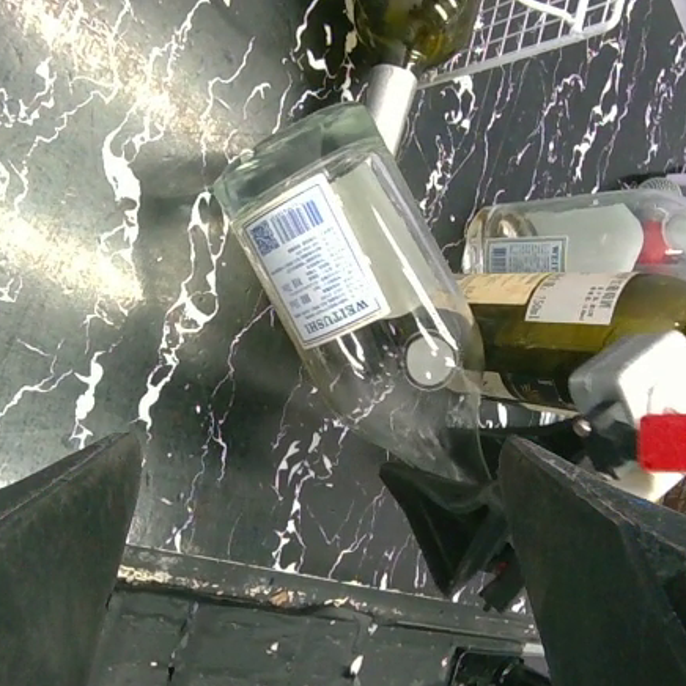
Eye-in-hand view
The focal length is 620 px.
Pretend the robot grabs the wine bottle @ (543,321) and brings it to the label. Does the gripper carry it left or right in the frame?
A. left
B. right
A
Assess: does a 7 cm forward motion of the gripper leave the fingertips short of the label?
A. No
B. Yes
B
i'm wondering: would 11 cm forward take the fingertips past the wine bottle?
A. Yes
B. No
B
